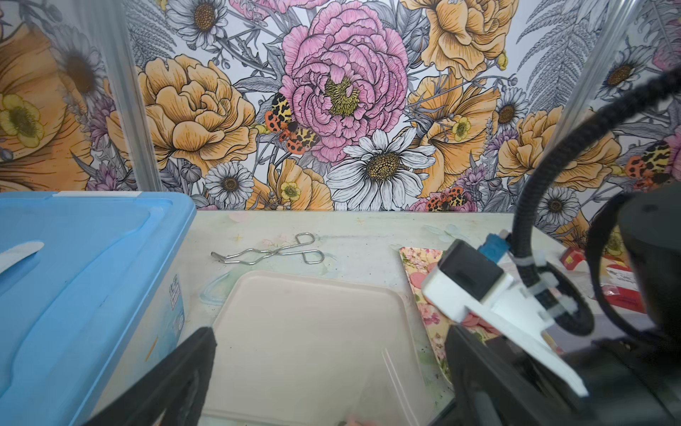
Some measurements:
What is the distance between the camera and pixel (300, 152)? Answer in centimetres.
67.0 cm or so.
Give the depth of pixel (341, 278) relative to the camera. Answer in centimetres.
Around 49.2 cm.
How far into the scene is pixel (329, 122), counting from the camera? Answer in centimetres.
Looks like 65.0 cm.
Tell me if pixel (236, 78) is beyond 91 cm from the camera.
no
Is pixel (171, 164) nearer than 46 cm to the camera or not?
no
